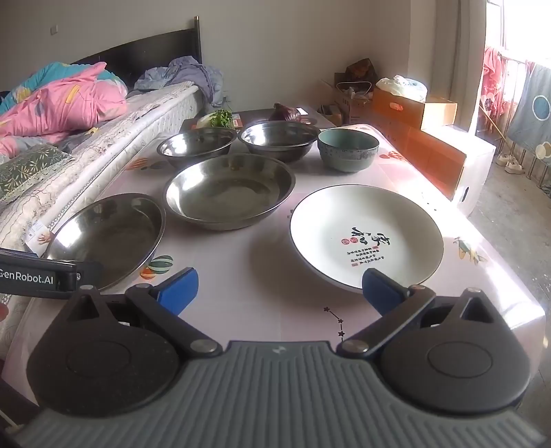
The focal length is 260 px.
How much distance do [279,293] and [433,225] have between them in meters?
0.205

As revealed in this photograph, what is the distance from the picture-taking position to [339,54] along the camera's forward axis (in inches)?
67.09

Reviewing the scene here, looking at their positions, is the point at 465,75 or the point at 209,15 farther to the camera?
the point at 209,15

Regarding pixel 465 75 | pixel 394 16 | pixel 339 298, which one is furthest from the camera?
pixel 394 16

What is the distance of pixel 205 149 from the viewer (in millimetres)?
526

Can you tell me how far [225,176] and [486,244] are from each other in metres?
0.447

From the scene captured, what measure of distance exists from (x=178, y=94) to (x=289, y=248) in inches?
46.05

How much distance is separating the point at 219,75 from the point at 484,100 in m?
2.388

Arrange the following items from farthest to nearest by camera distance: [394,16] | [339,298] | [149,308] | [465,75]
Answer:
[394,16] > [465,75] > [339,298] > [149,308]

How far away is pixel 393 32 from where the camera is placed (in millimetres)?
1277

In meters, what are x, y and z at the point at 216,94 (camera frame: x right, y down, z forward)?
(-0.405, -0.762, 1.531)

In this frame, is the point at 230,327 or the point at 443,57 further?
the point at 443,57

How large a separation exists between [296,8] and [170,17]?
0.952 m

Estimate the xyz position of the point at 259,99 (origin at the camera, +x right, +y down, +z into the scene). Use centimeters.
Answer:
(-15.4, -87.5, 189.2)

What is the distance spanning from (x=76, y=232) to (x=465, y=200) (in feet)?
4.366

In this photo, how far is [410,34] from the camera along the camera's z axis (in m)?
1.124

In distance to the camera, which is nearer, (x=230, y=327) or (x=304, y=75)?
(x=230, y=327)

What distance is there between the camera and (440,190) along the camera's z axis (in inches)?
36.15

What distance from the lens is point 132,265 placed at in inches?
10.79

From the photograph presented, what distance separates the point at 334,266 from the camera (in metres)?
0.277

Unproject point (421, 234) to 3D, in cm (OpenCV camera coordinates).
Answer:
(17.7, 2.9, 28.5)

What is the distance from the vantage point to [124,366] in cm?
4.2

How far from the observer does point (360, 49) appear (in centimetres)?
167.4
